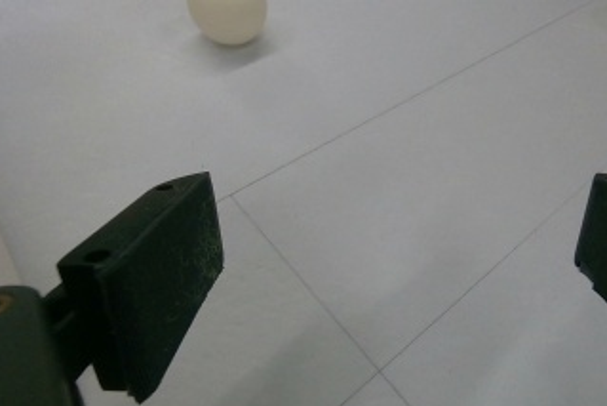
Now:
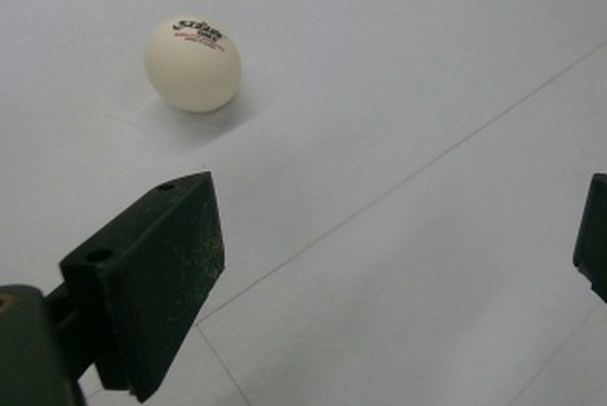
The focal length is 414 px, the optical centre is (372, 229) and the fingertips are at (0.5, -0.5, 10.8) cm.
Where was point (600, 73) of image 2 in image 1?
[575, 29]
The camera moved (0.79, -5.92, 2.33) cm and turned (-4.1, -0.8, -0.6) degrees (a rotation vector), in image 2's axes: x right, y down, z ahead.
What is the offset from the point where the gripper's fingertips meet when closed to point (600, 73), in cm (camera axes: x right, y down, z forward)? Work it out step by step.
Same point in image 1: (575, 29)
Lens distortion: small
With the camera's turn undone = (575, 29) rotated by (4.1, 0.8, 0.6) degrees = (593, -8)
Shift in y = -8 − 73 = -81 px
Pixels from centre = -8 − 229 = -237 px
Depth = (focal length × move down − pixels from centre × move ahead) / shift = (414 × (-5.92) − (-237) × 2.33) / (-81) = (-2450.88 − (-552.21)) / (-81) = -1898.67 / (-81) = 23.4 cm
Right of the camera = (x − centre x) × depth / focal length = (600 − 372) × 23.4 / 414 = 12.9 cm
Down from the camera = (y − centre y) × depth / focal length = (73 − 229) × 23.4 / 414 = -8.8 cm
Offset = (right, down, depth) − fingertips = (12.9, -8.8, 23.4) − (0.5, -0.5, 10.8) = (12.4, -8.3, 12.6) cm
Would the fingertips close on that exact spot? no
